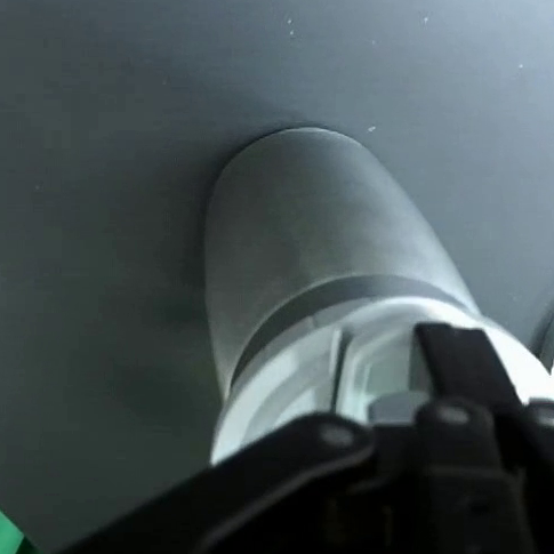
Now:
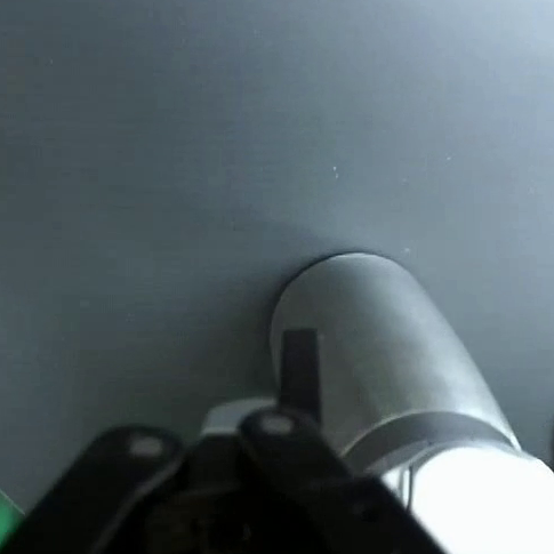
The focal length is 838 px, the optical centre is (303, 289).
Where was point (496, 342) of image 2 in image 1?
[469, 246]
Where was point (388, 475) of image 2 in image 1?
[304, 342]
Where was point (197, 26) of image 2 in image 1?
out of view
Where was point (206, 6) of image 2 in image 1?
out of view
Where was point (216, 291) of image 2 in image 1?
[142, 165]
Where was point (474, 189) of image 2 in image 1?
[455, 59]
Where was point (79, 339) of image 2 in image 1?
out of view
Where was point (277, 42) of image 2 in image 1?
out of view
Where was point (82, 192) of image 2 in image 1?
out of view
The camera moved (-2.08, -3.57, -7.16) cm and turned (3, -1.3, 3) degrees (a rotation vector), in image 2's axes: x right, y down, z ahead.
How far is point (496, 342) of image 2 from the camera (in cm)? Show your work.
Same point in image 1: (469, 246)
Lens distortion: small
Without the rotation = (469, 246) rotated by (-3, 1.3, -3) degrees = (487, 281)
Parallax in y = 281 − 342 = -61 px
Pixels from centre = 281 − 289 = -8 px
Depth = (focal length × move down − pixels from centre × move ahead) ÷ parallax = (838 × (-3.57) − (-8) × (-7.16)) ÷ (-61) = (-2991.66 − 57.28) ÷ (-61) = -3048.94 ÷ (-61) = 50.0 cm
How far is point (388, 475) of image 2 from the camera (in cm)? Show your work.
Same point in image 1: (304, 342)
Lens distortion: small
Without the rotation = (304, 342) rotated by (-3, 1.3, -3) degrees = (327, 386)
Parallax in y = 386 − 475 = -89 px
Pixels from centre = 386 − 289 = 97 px
Depth = (focal length × move down − pixels from centre × move ahead) ÷ parallax = (838 × (-3.57) − 97 × (-7.16)) ÷ (-89) = (-2991.66 − (-694.52)) ÷ (-89) = -2297.14 ÷ (-89) = 25.8 cm
